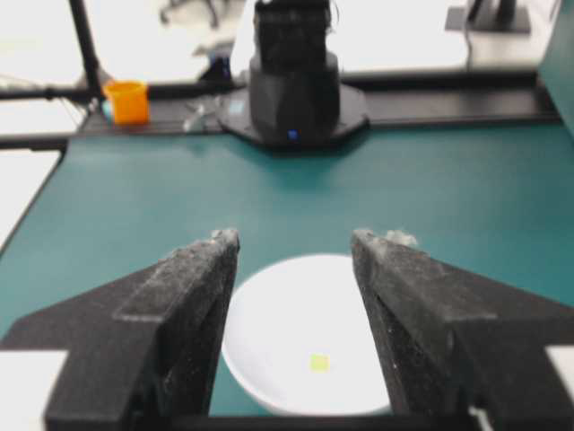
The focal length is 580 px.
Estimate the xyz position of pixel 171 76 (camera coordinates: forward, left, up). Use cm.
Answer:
(98.7, 18.9, 25.1)

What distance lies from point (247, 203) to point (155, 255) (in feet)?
0.411

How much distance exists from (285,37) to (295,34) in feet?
0.040

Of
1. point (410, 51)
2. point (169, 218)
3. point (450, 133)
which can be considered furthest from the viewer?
point (410, 51)

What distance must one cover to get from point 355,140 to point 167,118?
0.898 ft

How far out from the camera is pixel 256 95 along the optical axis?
0.756m

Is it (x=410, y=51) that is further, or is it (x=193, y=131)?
(x=410, y=51)

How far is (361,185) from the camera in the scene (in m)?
0.677

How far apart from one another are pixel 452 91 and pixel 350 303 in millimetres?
522

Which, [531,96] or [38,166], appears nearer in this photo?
[38,166]

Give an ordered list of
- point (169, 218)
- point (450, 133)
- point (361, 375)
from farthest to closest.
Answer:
point (450, 133), point (169, 218), point (361, 375)

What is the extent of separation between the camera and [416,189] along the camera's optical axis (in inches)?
26.10

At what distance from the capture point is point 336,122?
0.759 metres

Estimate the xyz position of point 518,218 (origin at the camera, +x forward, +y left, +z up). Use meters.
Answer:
(0.610, -0.247, 0.007)

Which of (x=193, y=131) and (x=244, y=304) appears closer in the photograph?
(x=244, y=304)

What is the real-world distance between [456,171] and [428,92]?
232 mm

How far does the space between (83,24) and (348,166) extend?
47.2cm

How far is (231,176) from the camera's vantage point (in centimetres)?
70.3

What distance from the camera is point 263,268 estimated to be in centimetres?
56.3

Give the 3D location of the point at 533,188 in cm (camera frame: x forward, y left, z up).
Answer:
(65.7, -28.2, 4.2)

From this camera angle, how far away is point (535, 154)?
28.34 inches

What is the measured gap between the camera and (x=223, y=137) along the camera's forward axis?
790 mm

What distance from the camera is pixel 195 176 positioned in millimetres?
706
